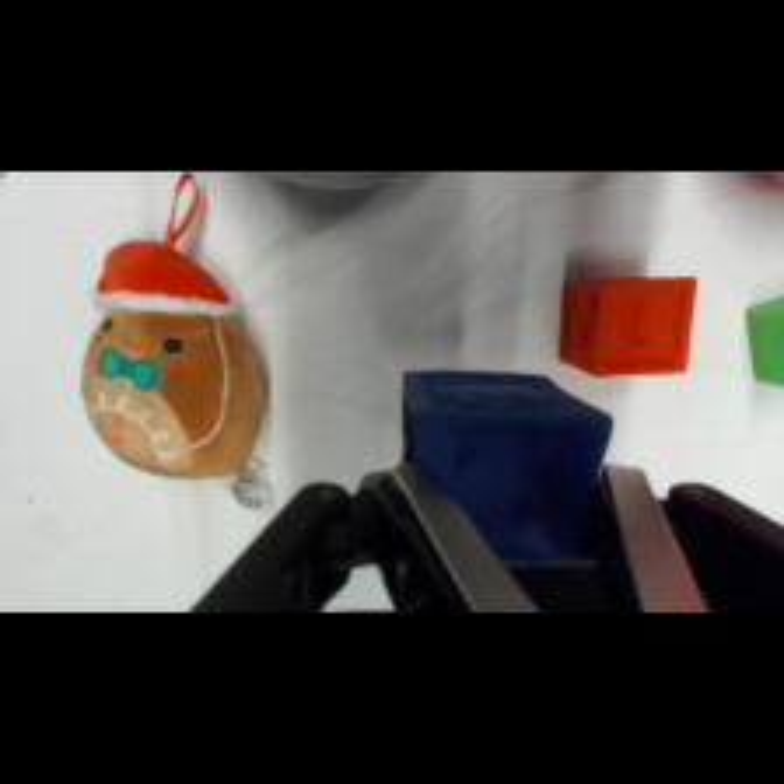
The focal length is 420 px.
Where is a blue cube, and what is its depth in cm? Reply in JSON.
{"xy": [519, 456], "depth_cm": 11.5}
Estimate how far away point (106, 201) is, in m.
0.262
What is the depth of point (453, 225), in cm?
27.3
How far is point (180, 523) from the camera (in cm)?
32.1
